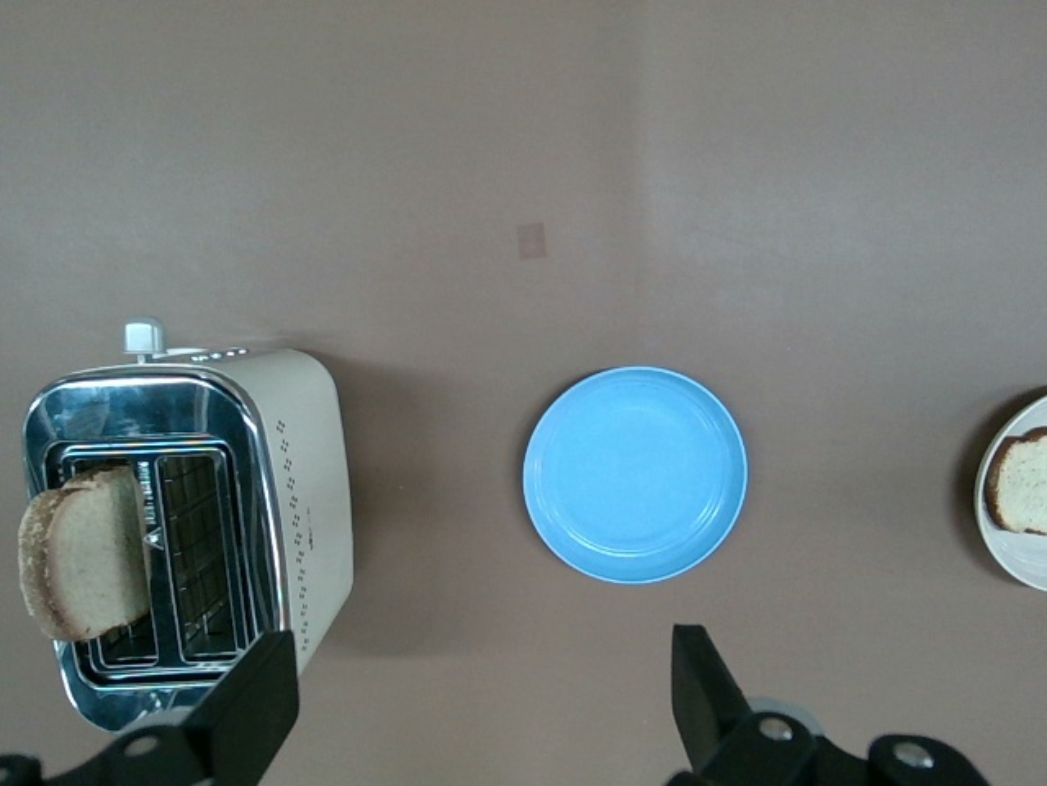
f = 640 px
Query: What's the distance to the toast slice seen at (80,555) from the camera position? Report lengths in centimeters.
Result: Roughly 37.3 centimeters
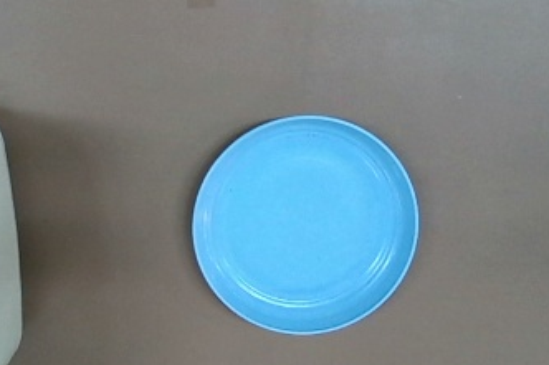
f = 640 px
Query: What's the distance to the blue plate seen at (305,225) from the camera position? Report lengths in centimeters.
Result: Roughly 57.6 centimeters
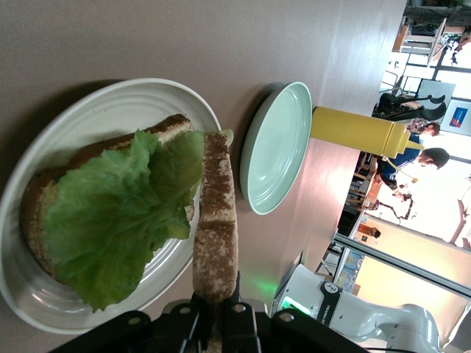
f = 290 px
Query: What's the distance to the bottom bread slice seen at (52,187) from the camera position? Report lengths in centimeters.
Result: Roughly 15.9 centimeters
